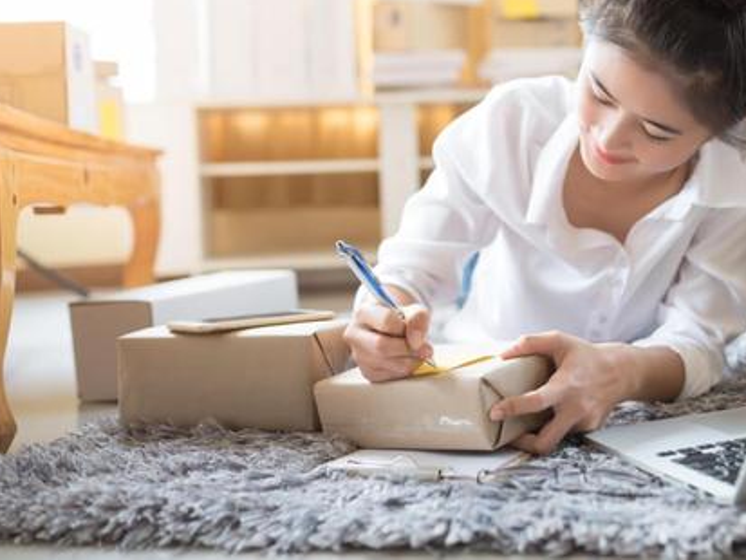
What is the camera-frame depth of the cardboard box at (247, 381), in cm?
103.8
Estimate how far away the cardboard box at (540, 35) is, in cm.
272.3
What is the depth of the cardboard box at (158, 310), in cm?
136.4
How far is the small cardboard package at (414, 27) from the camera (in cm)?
269.9
